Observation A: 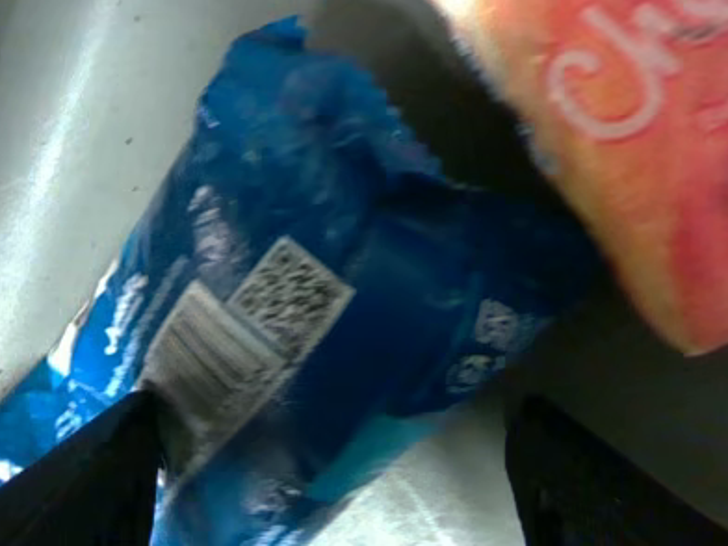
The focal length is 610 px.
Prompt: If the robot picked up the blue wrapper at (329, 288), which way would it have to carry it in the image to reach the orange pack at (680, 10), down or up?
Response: Up.

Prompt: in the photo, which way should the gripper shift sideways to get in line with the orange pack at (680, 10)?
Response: Right.

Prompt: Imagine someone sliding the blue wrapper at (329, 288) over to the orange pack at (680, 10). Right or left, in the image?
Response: Right.

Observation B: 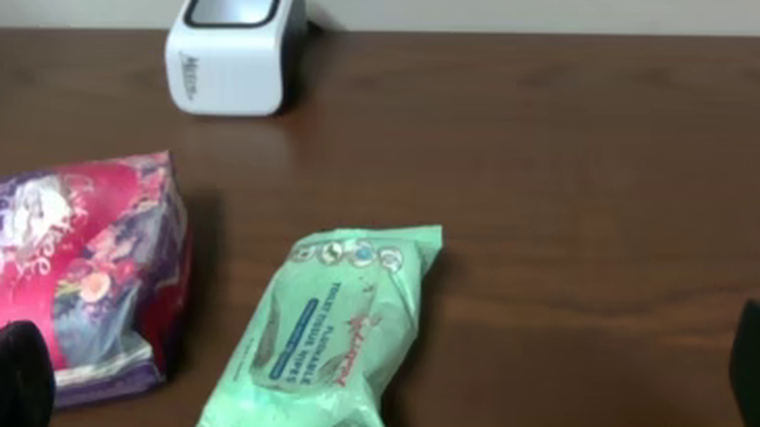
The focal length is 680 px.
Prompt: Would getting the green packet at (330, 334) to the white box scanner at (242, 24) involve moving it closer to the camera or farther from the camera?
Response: Farther.

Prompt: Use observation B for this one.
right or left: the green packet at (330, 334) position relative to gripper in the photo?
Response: Left.

